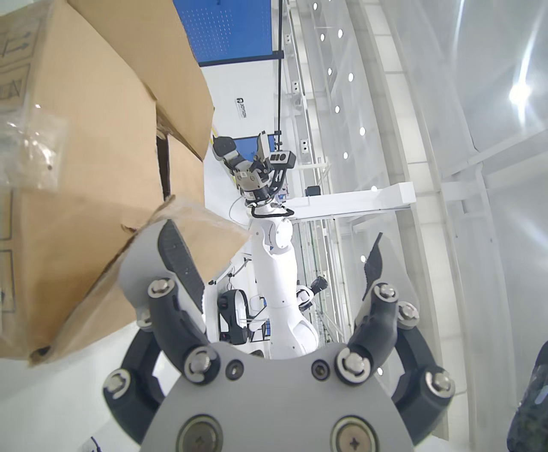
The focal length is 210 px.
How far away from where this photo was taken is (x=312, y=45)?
778.8 cm

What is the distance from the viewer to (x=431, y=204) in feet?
20.66

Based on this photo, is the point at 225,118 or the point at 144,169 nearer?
the point at 144,169

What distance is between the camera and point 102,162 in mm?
153

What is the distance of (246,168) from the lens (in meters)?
0.43

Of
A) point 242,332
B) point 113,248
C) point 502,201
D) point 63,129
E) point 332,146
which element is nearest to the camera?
point 63,129

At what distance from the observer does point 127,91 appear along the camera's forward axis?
7.57 inches

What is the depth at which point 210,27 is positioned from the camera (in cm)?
172.8

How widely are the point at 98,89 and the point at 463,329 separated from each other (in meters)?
7.44

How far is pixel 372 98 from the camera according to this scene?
25.645 ft

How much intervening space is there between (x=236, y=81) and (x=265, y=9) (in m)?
0.82

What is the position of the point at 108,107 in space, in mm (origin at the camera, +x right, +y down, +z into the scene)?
(-146, -101, 165)

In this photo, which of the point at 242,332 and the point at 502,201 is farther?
the point at 502,201

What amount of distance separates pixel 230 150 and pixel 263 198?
0.435 feet

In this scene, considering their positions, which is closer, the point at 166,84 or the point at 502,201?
the point at 166,84

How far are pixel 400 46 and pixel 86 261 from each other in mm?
10572

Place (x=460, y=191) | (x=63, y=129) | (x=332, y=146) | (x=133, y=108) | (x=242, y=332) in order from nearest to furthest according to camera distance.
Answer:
(x=63, y=129) → (x=133, y=108) → (x=242, y=332) → (x=460, y=191) → (x=332, y=146)

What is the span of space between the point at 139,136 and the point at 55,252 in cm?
13.9

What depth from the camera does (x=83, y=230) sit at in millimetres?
135

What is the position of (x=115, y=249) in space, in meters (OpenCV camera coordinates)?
(-0.135, 0.020, 0.163)

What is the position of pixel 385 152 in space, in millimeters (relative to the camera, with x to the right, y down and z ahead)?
(4093, -2836, 7778)

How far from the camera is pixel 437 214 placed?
6.20m

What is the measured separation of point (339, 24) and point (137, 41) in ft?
35.62
